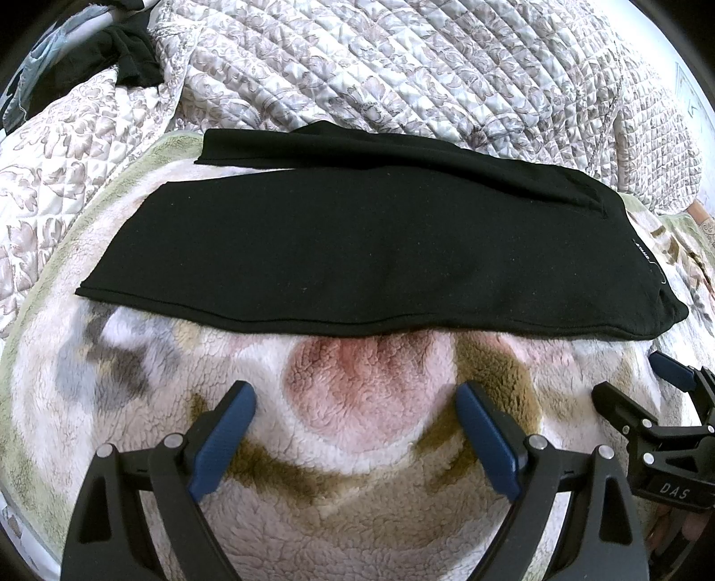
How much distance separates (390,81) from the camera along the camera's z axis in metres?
0.287

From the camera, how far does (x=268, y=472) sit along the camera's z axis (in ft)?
0.279

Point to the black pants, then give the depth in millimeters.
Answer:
[358, 250], 155 millimeters

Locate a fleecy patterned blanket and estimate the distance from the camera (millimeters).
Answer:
[358,447], 95 millimeters

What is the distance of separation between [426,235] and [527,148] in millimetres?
377

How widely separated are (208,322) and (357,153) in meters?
0.200

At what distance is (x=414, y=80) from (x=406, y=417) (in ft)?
1.361

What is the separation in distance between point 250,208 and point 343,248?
0.081 meters

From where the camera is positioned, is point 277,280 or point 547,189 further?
point 547,189

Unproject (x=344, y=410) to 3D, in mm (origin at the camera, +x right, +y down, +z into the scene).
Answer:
(-4, 42, 105)

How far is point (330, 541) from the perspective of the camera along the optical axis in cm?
6.8

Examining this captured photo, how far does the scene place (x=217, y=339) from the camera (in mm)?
125

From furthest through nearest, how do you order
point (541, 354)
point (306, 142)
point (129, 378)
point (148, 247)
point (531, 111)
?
point (531, 111), point (306, 142), point (148, 247), point (541, 354), point (129, 378)

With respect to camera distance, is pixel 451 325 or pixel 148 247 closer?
pixel 451 325

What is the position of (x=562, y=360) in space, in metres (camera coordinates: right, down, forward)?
(0.117, 0.030, 0.119)

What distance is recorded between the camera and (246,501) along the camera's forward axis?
0.075 metres

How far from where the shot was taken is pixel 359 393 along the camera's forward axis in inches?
4.34

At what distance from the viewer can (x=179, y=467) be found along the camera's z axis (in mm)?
56

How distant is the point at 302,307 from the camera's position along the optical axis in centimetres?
13.2
